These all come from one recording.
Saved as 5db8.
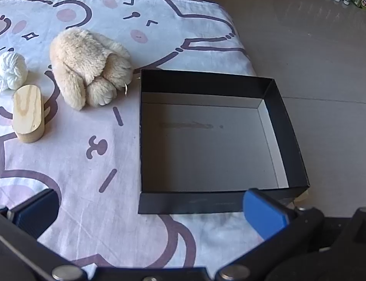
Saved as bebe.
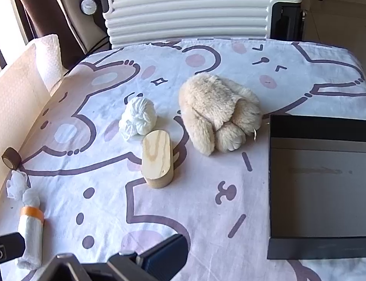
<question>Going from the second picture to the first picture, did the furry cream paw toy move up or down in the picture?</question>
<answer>up</answer>
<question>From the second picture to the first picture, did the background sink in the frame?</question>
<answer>no</answer>
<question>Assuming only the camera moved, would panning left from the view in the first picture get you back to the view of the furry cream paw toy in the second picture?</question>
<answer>yes</answer>
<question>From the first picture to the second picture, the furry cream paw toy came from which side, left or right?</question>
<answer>left</answer>
